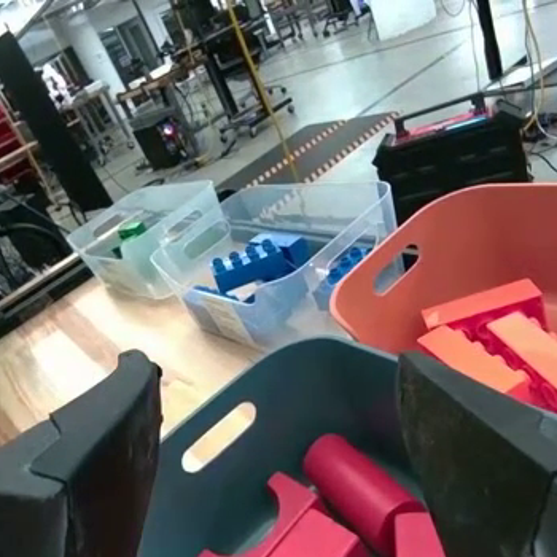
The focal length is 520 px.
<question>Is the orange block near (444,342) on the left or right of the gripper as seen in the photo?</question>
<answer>right</answer>
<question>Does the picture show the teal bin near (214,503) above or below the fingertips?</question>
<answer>below</answer>
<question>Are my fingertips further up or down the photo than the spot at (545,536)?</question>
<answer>up</answer>
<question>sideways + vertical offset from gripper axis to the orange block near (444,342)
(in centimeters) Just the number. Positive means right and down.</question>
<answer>(10.6, 6.9)</answer>
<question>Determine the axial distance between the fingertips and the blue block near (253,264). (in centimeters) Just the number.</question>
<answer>34.2</answer>
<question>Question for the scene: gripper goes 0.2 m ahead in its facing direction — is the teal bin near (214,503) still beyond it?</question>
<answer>no</answer>
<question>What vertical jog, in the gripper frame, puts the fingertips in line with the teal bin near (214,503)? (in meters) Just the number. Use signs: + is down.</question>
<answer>0.139</answer>
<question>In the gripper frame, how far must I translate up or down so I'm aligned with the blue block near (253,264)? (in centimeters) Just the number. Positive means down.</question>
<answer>8.4</answer>
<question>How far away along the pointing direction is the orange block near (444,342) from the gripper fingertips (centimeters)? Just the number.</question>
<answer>15.6</answer>
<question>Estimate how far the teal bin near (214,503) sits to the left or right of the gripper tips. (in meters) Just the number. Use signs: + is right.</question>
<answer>-0.018</answer>
